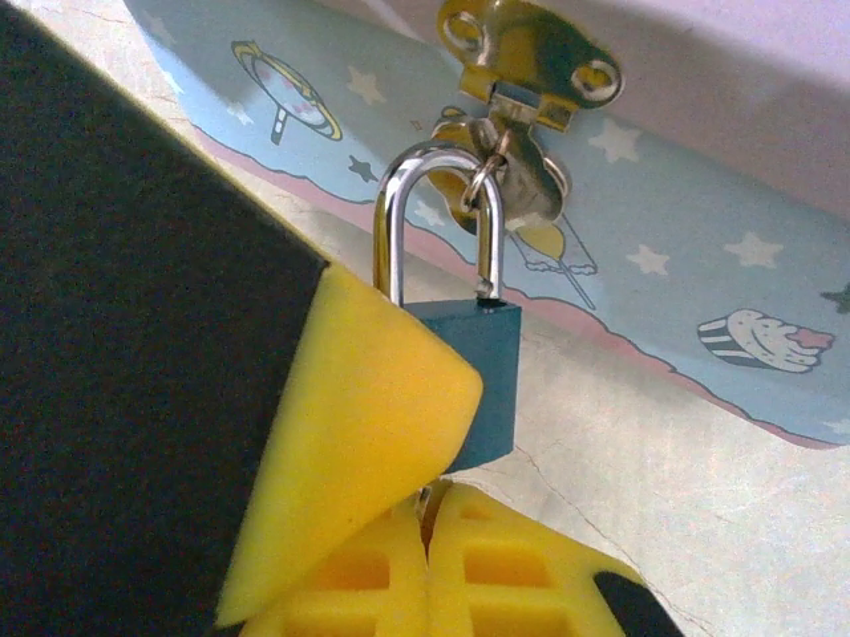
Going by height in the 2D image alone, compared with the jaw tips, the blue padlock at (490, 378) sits higher.
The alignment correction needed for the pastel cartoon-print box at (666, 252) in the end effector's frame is 0.041 m right and 0.044 m up.
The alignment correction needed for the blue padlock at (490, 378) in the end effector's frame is 0.009 m right and 0.030 m up.
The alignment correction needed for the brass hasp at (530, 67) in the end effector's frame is 0.013 m right and 0.072 m up.
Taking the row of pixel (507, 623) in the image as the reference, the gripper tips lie above it.
